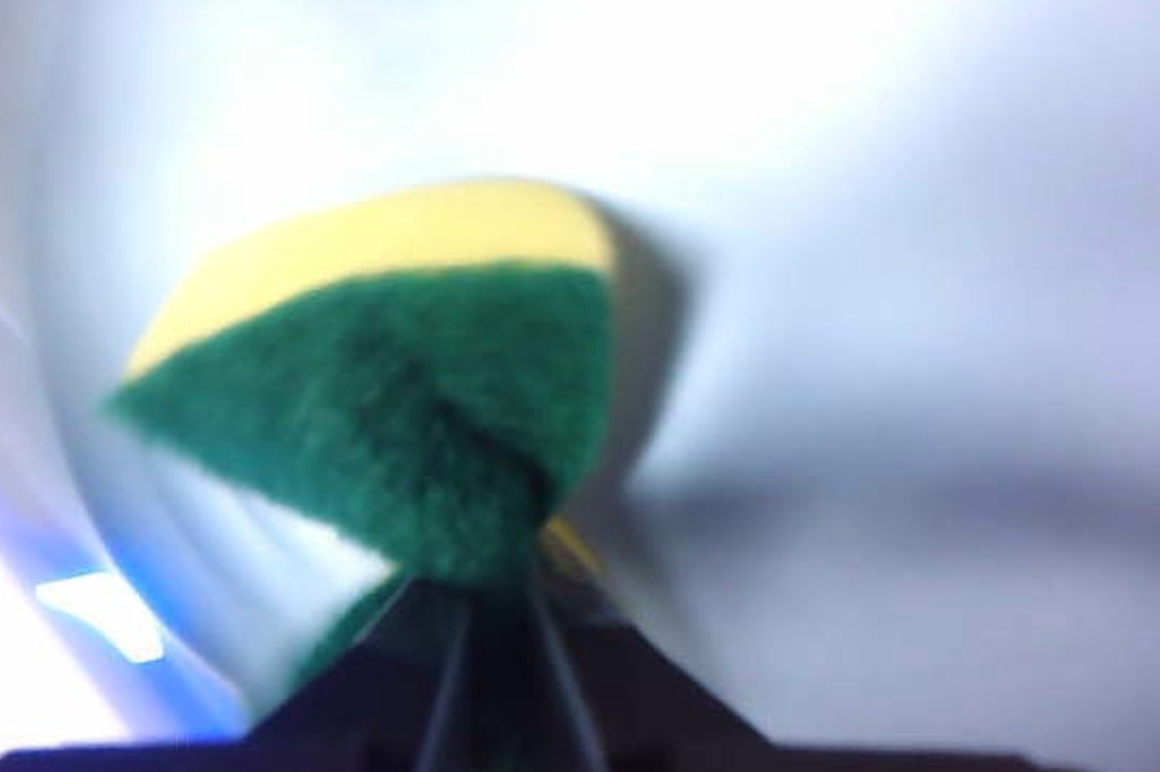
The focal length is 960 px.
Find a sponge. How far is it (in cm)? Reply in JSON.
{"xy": [389, 363], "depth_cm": 14.9}
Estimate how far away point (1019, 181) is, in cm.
14.0
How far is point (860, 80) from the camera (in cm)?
14.3
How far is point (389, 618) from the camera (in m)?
0.103
